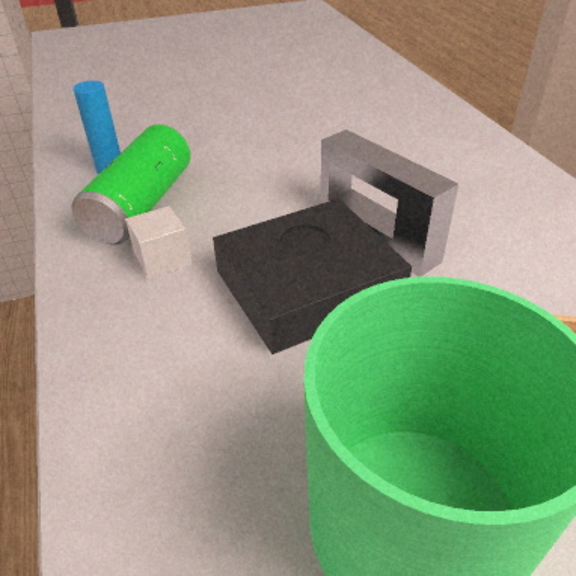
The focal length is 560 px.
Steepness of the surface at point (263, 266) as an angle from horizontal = 0 deg
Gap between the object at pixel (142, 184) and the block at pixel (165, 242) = 0.7 cm
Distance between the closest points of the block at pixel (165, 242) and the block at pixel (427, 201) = 13.0 cm
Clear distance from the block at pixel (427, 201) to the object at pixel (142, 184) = 14.1 cm
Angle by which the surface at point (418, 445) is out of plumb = 90 deg
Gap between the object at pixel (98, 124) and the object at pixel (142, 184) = 2.2 cm
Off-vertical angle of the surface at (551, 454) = 1 deg
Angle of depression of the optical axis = 42 deg
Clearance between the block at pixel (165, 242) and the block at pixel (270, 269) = 2.3 cm
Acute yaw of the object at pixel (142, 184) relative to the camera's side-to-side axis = 74 deg
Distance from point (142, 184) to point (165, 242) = 7.5 cm
